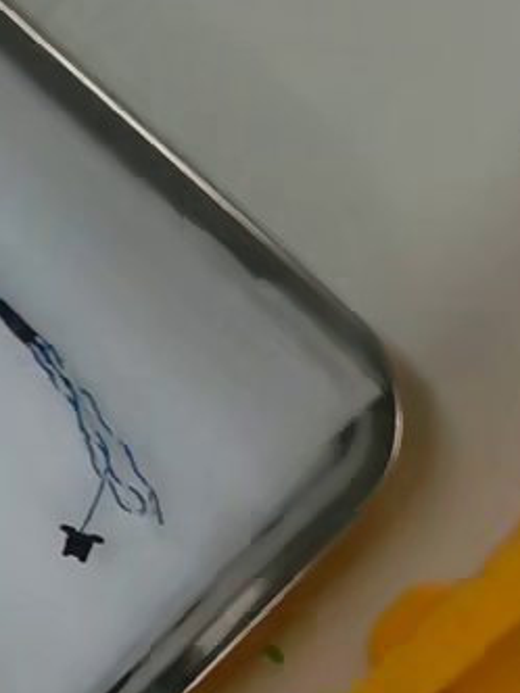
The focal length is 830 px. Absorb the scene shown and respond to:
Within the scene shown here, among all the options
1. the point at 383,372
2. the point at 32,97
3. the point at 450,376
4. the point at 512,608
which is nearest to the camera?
the point at 512,608

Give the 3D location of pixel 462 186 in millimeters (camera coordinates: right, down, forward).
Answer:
(60, -46, 246)

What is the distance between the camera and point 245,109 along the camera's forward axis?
0.260 meters

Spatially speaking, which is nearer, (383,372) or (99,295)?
(383,372)

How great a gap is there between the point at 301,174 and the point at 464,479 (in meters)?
0.107

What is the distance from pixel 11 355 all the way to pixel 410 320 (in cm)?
13.6

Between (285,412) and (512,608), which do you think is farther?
(285,412)

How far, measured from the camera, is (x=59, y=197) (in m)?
0.277

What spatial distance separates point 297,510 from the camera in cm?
25.3

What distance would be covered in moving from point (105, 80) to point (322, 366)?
112 millimetres

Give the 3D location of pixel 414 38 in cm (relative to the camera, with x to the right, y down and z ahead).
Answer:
(4.4, -8.7, 24.5)

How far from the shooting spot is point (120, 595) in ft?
0.933

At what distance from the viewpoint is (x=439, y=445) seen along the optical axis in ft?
0.847

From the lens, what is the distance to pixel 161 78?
266mm

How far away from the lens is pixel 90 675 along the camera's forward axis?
292 mm

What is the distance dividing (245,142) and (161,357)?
7.2 cm

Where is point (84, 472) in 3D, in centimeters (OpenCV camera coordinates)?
(-6.0, 4.4, 28.4)

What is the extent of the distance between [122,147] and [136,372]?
0.071 m

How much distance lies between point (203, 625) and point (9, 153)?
16.7cm

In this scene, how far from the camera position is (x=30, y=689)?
11.82 inches

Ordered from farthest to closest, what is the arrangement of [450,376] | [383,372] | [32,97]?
[32,97], [450,376], [383,372]

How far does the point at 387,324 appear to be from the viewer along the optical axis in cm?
25.7

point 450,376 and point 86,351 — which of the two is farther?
point 86,351
